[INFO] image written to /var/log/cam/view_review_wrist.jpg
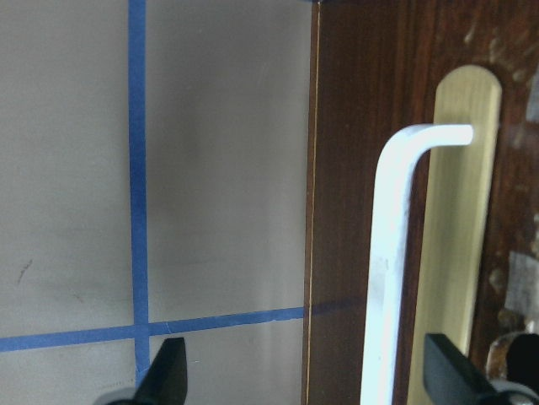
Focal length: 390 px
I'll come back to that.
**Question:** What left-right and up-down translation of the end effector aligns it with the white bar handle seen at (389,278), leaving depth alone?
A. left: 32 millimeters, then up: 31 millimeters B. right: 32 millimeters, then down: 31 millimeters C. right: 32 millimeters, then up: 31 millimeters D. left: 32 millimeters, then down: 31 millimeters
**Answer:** C

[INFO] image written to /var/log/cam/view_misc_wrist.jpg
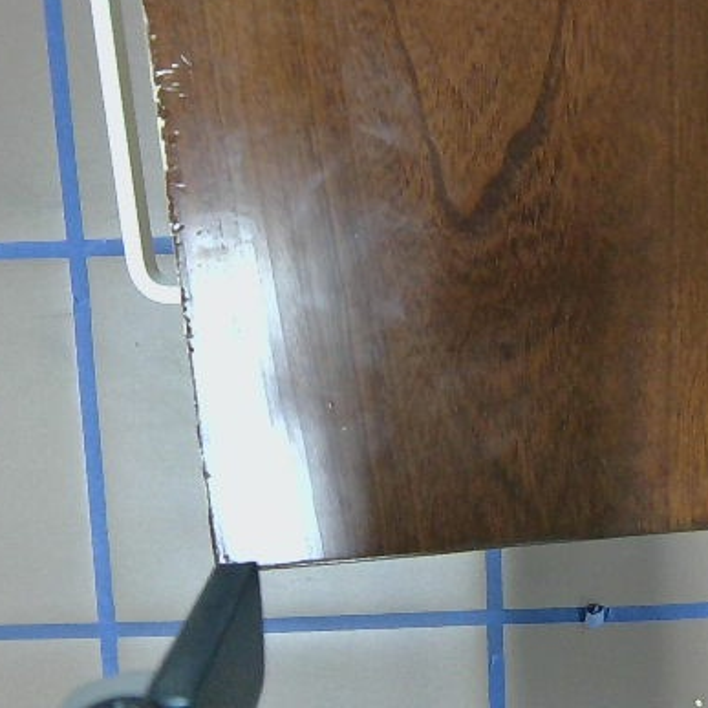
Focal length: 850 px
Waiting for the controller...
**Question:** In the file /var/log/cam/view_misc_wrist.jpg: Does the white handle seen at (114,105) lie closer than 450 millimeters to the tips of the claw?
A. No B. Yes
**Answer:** B

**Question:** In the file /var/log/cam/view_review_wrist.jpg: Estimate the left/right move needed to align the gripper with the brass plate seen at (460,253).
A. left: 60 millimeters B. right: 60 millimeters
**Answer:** B

